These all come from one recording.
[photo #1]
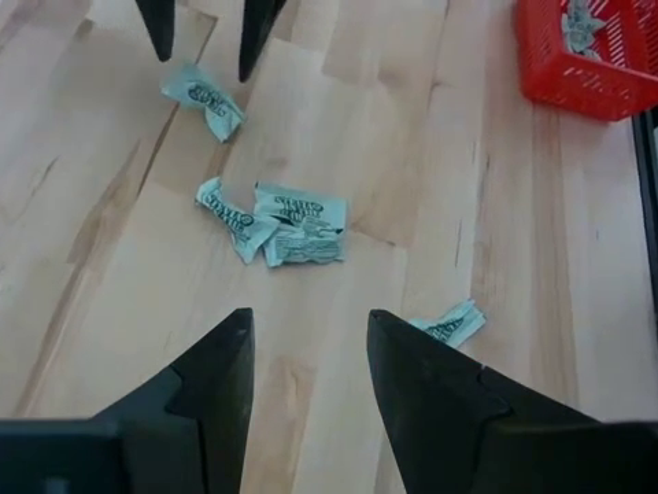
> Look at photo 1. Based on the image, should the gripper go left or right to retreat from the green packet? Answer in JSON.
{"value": "right"}
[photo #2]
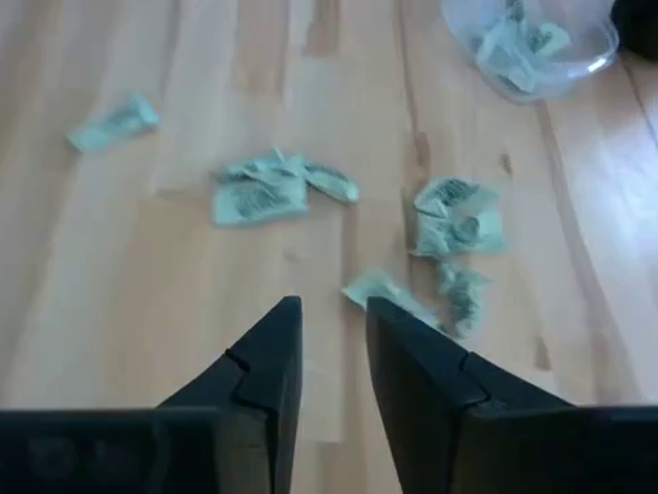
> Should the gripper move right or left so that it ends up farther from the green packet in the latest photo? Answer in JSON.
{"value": "right"}
